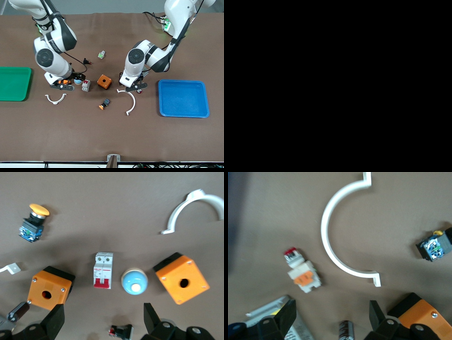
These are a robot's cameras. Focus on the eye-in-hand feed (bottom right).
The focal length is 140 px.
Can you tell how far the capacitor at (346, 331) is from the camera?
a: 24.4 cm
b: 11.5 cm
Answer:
a: 24.4 cm
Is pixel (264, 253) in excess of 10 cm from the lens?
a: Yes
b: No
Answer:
a: Yes
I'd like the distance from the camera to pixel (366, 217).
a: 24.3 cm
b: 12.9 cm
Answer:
a: 24.3 cm
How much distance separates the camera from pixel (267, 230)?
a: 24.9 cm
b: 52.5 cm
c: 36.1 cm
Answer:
a: 24.9 cm
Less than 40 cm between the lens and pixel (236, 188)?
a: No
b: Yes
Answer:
b: Yes
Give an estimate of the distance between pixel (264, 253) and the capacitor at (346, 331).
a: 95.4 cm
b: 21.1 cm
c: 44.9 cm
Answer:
b: 21.1 cm
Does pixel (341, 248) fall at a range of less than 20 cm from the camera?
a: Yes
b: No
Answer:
b: No
